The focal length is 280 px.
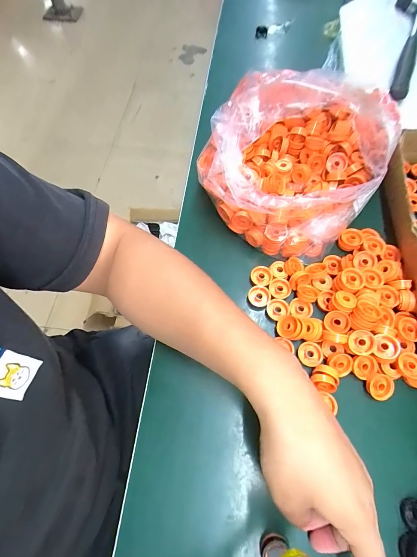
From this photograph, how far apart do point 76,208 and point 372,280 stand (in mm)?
320

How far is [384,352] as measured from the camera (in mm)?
284

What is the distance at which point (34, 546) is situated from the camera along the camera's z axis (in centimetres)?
25.6

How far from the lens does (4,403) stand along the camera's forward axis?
23.3 centimetres

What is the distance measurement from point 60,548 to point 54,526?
0.03 m

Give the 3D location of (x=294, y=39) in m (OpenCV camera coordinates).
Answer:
(0.172, -0.476, 0.550)

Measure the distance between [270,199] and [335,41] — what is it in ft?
1.41

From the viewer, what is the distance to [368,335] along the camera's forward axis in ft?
0.92

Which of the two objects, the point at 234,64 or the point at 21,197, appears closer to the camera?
the point at 21,197

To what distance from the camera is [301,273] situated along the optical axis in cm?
32.1

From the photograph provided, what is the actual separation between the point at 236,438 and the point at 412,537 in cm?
16.5

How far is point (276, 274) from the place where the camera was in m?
0.34

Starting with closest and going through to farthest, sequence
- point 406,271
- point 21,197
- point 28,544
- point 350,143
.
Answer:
point 21,197 → point 28,544 → point 406,271 → point 350,143

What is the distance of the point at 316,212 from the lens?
30.2 centimetres

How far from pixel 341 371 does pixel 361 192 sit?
188 millimetres

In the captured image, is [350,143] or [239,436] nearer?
[239,436]

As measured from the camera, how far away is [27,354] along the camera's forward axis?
24.5 cm

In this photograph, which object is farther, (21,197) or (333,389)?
(333,389)

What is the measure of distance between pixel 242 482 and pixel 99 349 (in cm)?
28.6

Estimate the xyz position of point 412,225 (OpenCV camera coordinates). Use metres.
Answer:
(0.226, -0.059, 0.305)

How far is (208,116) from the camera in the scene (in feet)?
3.46

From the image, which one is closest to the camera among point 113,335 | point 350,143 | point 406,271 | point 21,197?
point 21,197

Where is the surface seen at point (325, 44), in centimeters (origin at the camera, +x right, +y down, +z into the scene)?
(23.2, -46.4, 54.7)
